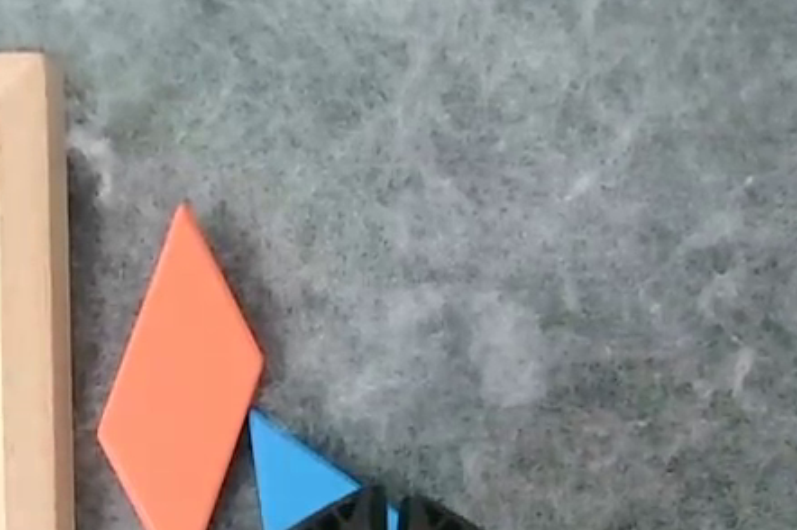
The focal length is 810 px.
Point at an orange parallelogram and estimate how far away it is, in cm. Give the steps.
Pixel: (181, 395)
Edge pixels: (118, 374), (246, 420)
Size in pixels = sqrt((246 - 118)^2 + (420 - 374)^2) = 136 px
Physical size ≈ 2.5 cm
Distance from the camera = focal length * physical size / size in pixels = 810 * 2.5 / 136 = 14.9 cm
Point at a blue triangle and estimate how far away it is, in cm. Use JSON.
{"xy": [293, 476], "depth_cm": 16.2}
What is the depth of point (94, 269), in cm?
16.7
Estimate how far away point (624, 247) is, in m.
0.173
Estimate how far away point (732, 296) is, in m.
0.174
